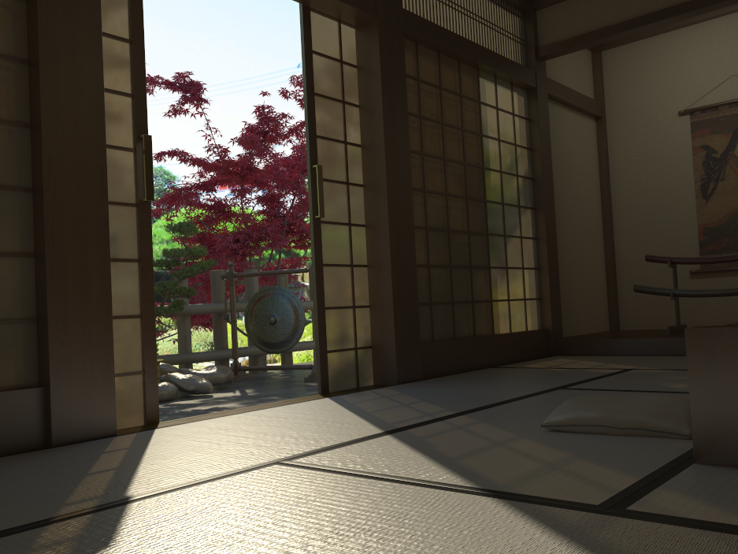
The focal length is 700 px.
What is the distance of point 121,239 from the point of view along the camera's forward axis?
3.10 m

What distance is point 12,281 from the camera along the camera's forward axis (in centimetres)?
264

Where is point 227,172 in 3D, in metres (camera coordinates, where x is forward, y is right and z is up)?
(7.94, -1.60, 1.19)

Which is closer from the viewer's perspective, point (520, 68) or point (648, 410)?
point (648, 410)

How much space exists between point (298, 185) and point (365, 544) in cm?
666

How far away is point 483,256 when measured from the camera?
5.16 metres

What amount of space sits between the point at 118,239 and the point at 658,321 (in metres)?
5.18

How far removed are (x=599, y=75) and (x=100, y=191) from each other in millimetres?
5480

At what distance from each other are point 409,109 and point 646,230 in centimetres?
319

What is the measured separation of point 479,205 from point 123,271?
2.85 meters

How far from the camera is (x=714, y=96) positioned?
6221 millimetres

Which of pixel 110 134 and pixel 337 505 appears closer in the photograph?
pixel 337 505

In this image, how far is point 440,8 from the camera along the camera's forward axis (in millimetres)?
4955

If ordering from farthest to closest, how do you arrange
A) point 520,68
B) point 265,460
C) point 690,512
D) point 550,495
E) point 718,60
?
point 718,60, point 520,68, point 265,460, point 550,495, point 690,512

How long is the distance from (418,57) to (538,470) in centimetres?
351

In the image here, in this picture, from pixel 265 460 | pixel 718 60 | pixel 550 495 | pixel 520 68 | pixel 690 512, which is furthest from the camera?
pixel 718 60

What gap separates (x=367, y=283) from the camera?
4316mm

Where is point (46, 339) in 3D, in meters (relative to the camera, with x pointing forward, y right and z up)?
(2.63, -1.21, -0.23)

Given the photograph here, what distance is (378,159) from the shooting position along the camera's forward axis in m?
4.25

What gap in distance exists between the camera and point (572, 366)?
469 cm

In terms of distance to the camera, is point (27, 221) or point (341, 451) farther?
point (27, 221)

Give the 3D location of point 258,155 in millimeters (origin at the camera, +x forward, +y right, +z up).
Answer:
(7851, -1234, 1358)

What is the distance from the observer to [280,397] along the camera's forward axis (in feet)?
15.5
